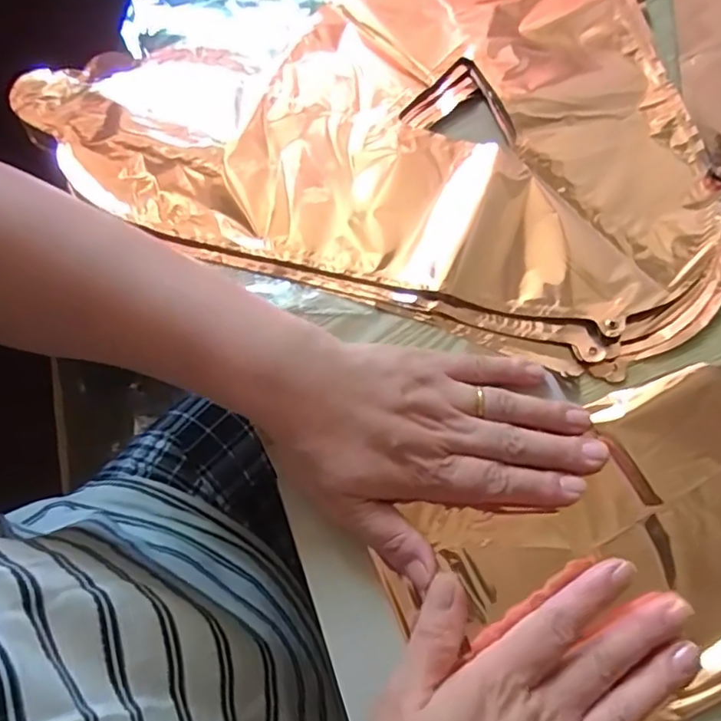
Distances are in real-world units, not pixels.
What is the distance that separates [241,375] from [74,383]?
72.5 cm

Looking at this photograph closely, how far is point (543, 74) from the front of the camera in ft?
1.246

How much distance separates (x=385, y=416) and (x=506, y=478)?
2.64 inches

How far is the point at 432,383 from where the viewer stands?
1.003 feet

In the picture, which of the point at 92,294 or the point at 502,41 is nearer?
the point at 92,294

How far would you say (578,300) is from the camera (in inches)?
12.98

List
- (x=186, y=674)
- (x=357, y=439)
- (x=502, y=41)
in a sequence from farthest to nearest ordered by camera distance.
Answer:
1. (x=502, y=41)
2. (x=186, y=674)
3. (x=357, y=439)

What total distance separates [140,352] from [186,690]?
0.170m

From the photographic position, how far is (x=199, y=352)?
11.56 inches

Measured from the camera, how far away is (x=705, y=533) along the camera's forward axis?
0.931 ft

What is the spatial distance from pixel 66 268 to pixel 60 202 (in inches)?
1.37

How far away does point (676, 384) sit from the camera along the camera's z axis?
0.307 metres

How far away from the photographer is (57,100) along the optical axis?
410 mm

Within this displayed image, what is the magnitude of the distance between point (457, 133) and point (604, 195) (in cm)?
10.2

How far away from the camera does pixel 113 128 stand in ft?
1.304

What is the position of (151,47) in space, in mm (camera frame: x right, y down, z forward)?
(-146, -221, 436)

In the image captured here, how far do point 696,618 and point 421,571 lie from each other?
0.129 m

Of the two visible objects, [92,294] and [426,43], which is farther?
[426,43]

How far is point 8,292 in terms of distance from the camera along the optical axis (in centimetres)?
28.6

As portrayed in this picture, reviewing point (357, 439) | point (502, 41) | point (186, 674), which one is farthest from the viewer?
point (502, 41)

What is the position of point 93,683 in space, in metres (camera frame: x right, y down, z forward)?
(-0.109, 0.133, 0.261)

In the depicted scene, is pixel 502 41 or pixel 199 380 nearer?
pixel 199 380

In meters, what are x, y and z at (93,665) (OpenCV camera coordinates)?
(-0.111, 0.128, 0.266)
